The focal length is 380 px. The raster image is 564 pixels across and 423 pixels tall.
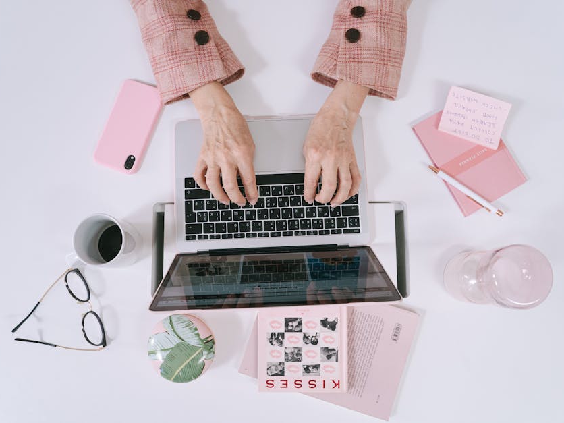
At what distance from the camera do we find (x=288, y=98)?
0.81 metres

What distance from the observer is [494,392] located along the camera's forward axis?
0.80m

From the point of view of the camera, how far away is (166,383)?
797mm

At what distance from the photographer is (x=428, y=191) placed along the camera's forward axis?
796 millimetres

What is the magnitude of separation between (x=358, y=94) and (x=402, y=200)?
0.78ft

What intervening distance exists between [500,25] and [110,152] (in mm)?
877

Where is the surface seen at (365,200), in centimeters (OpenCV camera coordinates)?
(17, -2, 76)

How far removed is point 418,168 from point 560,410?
0.58 meters

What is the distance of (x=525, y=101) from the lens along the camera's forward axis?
0.81 m

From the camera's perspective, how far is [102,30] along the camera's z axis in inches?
32.3

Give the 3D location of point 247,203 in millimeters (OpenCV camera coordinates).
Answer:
(-67, -16, 742)

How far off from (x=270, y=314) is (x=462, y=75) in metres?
0.65

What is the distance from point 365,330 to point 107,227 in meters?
0.58

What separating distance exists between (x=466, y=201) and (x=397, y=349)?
0.34m

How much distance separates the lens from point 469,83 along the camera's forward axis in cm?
81

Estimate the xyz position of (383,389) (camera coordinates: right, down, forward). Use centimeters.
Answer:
(21, 37, 79)

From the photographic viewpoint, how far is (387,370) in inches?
31.1

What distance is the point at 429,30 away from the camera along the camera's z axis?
819 millimetres
